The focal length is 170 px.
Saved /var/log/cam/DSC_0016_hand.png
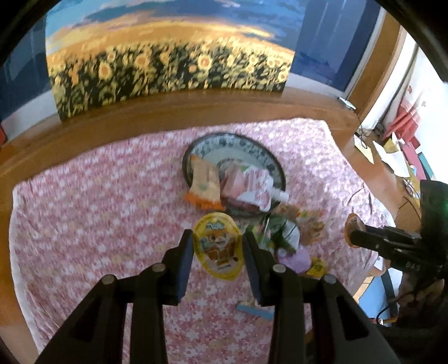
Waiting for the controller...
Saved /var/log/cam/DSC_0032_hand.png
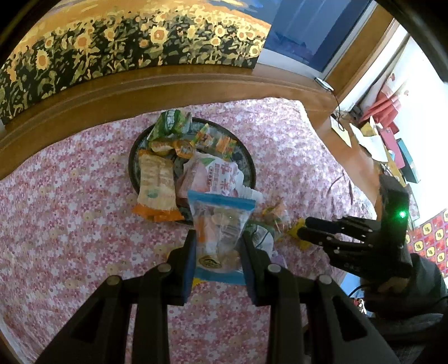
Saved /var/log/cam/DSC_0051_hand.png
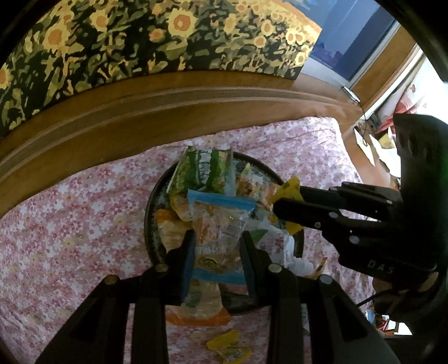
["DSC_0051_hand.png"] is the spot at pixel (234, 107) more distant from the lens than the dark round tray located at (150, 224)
Yes.
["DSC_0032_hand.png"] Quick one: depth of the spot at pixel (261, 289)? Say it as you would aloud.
Seven centimetres.
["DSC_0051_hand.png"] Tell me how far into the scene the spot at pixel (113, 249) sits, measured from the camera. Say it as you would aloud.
Thirteen centimetres.
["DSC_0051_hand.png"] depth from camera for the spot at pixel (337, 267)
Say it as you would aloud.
Nineteen centimetres.
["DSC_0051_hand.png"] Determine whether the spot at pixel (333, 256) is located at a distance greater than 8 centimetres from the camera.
Yes.
